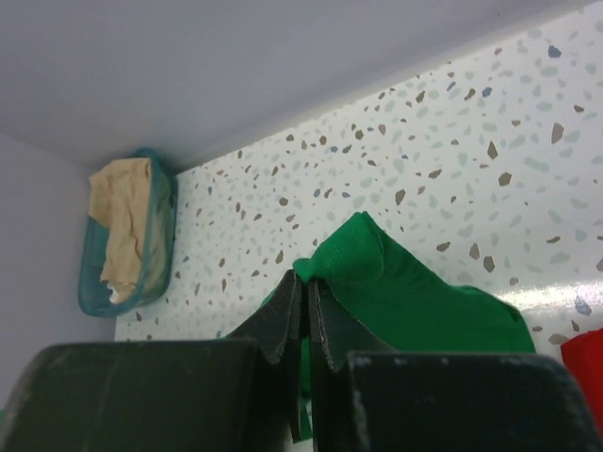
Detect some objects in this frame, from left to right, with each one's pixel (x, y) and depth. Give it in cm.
teal plastic basket: [93, 295]; 83.2 cm
beige cloth: [119, 201]; 86.8 cm

